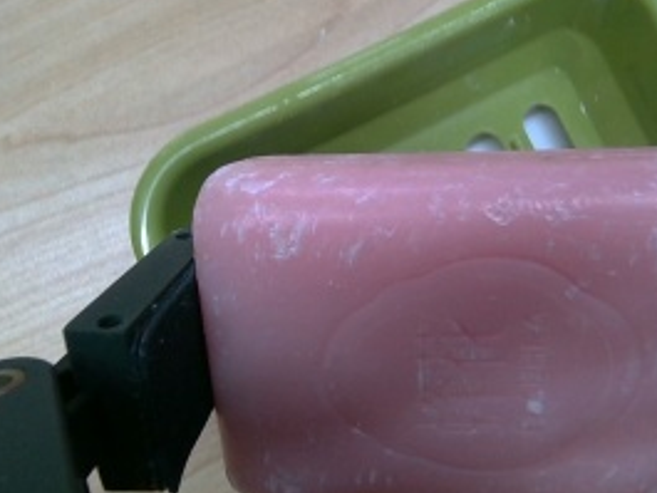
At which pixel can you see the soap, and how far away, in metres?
(482, 325), 0.070 metres

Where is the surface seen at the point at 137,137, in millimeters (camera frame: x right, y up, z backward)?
(-50, 29, -153)

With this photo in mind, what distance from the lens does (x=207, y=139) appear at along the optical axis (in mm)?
110

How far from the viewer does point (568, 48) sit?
0.403 ft

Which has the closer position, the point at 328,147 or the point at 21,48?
the point at 328,147

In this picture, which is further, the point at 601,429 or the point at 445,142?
the point at 445,142

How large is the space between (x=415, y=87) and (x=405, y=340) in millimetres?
69

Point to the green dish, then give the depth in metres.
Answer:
[402, 102], 0.124 metres

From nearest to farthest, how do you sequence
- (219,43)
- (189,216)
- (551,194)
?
(551,194)
(189,216)
(219,43)

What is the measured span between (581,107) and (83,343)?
0.119 meters

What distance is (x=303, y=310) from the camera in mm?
74

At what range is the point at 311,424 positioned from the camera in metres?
0.080

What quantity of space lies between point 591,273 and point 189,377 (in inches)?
2.28

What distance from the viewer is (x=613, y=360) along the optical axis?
6.9 centimetres

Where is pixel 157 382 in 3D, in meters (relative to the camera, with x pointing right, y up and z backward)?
(-0.022, -0.018, -0.074)

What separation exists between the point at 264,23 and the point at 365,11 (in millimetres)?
28

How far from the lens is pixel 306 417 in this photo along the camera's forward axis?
0.260 feet

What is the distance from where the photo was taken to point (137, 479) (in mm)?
76

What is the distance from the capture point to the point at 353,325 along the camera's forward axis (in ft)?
0.240
